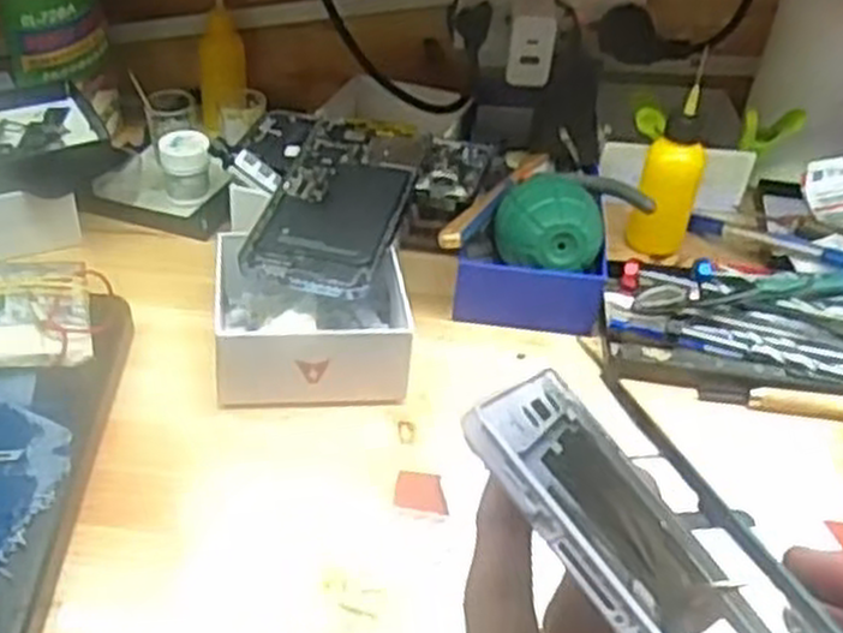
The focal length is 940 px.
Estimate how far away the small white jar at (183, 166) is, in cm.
64.3
